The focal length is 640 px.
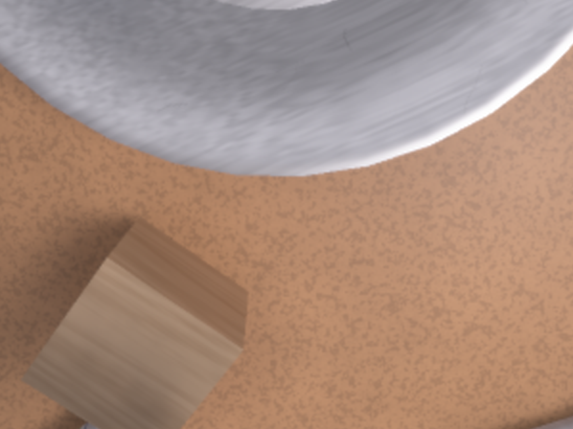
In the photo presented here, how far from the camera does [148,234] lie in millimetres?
141

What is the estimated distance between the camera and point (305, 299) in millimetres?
154

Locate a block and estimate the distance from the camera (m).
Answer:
[144,341], 0.122 m

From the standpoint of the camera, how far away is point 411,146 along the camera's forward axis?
4.89 inches

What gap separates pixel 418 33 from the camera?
0.13 metres

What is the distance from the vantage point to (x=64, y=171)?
145 mm
